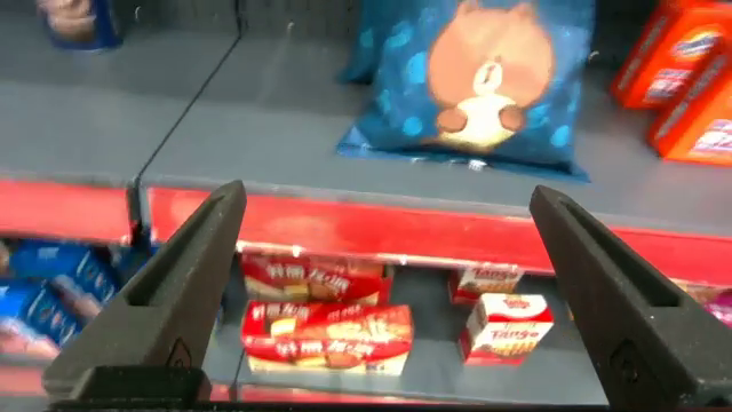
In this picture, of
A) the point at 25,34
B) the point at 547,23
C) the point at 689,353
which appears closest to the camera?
the point at 689,353

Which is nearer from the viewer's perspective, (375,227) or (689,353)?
(689,353)

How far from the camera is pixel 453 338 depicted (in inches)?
25.49

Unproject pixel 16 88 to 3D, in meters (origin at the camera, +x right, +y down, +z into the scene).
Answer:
(-0.327, -0.111, 0.344)

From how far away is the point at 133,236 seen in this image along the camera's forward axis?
0.920 feet

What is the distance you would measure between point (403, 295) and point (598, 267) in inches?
24.48

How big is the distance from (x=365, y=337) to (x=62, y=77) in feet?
1.516

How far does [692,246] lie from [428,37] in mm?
257

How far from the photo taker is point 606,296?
85 millimetres

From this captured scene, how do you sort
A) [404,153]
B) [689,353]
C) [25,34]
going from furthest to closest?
1. [25,34]
2. [404,153]
3. [689,353]

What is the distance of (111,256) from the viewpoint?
1.913 ft

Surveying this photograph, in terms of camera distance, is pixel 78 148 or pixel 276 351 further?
pixel 276 351

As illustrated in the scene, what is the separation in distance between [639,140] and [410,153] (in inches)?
9.73

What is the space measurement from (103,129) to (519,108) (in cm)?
33.4

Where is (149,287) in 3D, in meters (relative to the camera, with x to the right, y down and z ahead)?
(-0.047, 0.017, 0.080)

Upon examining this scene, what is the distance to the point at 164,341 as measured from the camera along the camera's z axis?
71 millimetres

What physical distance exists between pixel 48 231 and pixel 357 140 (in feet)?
0.804

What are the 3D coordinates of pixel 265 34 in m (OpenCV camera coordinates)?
(-0.127, -0.217, 0.466)

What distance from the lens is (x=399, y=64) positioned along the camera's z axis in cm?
26.5

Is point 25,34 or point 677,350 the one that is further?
point 25,34

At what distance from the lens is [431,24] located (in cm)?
24.9

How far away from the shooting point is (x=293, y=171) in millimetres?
289

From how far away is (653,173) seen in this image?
13.17 inches
